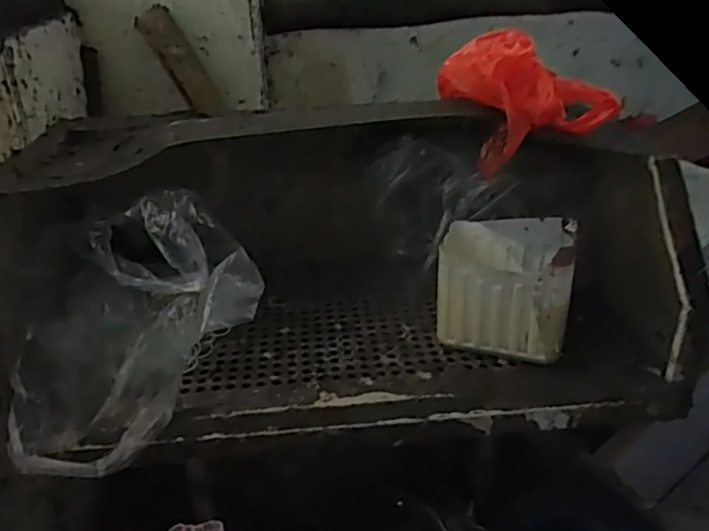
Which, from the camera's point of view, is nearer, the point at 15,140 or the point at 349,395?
the point at 349,395

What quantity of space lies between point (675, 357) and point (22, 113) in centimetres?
131.6

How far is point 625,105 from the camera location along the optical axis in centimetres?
216.8

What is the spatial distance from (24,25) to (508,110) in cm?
109.5

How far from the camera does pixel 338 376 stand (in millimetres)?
979

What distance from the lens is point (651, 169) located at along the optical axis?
0.896 m

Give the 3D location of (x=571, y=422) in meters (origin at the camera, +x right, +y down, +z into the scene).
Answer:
(0.313, 0.226, 0.922)

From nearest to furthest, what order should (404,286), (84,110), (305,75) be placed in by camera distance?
(404,286)
(84,110)
(305,75)

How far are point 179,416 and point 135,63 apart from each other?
4.033 ft

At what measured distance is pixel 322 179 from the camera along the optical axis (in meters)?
1.197

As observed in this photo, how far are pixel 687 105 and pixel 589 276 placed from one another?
1381mm

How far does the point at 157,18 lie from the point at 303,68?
0.687m

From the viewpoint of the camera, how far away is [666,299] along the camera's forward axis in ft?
2.928

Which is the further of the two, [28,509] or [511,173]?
[28,509]

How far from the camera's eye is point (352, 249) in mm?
1182

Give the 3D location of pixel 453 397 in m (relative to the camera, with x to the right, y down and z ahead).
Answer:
(0.142, 0.190, 0.919)

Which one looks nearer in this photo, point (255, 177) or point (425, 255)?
point (425, 255)

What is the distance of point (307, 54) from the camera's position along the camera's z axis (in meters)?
2.276

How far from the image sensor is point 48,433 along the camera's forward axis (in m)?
0.838

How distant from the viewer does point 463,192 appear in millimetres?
1022

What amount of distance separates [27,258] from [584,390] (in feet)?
2.788

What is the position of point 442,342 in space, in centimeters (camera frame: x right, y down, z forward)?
(14.2, 12.4, 103.2)

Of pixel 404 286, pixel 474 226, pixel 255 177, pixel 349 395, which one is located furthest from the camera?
pixel 255 177
